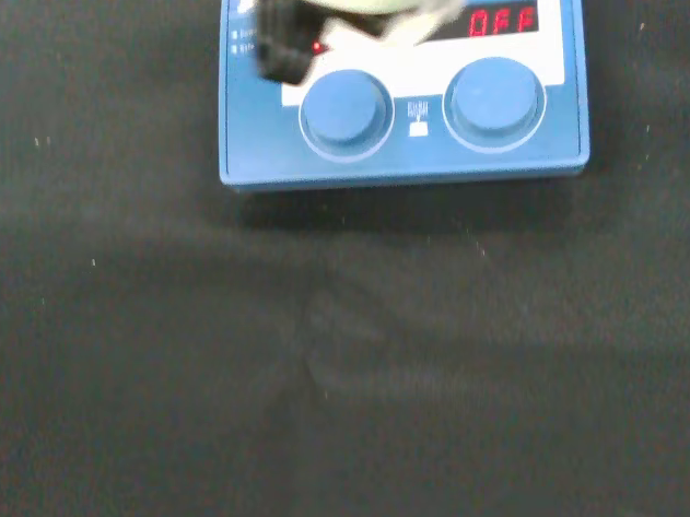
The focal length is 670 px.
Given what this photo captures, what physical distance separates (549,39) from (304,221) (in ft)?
0.433

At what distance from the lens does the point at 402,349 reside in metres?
0.274

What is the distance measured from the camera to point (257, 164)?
0.980 feet

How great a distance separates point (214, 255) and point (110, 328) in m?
0.056

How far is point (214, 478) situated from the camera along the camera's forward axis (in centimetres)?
26.1

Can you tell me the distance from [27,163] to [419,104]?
210 millimetres

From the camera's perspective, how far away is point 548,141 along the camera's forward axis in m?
0.275

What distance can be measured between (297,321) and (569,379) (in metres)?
0.112

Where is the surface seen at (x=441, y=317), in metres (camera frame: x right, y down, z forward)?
(0.040, 0.025, 0.278)

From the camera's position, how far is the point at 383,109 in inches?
11.44

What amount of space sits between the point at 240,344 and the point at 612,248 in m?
0.162

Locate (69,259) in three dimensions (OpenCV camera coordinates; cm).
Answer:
(-13.1, 0.1, 32.1)

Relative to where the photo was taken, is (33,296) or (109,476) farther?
(33,296)

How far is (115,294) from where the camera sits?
308mm

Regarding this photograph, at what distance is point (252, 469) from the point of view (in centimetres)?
26.0

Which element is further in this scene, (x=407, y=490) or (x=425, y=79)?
(x=425, y=79)

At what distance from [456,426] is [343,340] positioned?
58 millimetres

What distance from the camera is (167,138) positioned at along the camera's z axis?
13.67 inches

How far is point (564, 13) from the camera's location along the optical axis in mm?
287

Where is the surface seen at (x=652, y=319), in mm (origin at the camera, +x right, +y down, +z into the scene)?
(120, 24, 264)
